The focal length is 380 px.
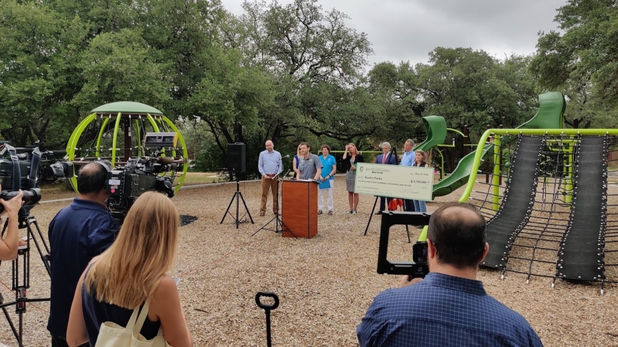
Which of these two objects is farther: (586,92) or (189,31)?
(586,92)

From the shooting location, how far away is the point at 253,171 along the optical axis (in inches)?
688

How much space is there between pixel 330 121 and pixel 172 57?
8.10m

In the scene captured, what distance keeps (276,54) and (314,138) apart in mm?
4863

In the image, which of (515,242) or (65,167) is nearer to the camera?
(65,167)

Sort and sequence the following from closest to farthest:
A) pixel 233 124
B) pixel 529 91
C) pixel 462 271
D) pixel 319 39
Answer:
1. pixel 462 271
2. pixel 233 124
3. pixel 319 39
4. pixel 529 91

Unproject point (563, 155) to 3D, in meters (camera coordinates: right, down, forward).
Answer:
(5.29, -0.37, 7.87)

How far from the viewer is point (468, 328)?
0.98m

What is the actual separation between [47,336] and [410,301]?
10.7 feet

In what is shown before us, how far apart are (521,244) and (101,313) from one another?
20.2 ft

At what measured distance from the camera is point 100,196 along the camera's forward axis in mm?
1862

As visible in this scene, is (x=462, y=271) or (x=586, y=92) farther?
(x=586, y=92)

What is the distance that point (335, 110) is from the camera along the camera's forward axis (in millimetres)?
18047

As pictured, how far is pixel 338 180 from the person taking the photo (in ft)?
55.6

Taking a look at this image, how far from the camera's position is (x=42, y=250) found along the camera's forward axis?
18.2ft

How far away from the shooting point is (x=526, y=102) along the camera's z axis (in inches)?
923

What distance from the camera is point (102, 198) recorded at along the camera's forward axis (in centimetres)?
187

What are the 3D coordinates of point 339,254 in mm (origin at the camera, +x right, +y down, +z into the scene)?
(421, 1118, 5203)

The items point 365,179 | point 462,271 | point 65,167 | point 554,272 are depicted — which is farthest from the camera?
point 365,179

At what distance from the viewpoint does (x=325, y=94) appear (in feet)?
57.3

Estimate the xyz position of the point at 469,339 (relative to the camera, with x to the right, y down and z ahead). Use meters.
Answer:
(0.41, 0.42, 0.96)

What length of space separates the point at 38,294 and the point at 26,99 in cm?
806

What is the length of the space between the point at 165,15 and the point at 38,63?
3.96 m
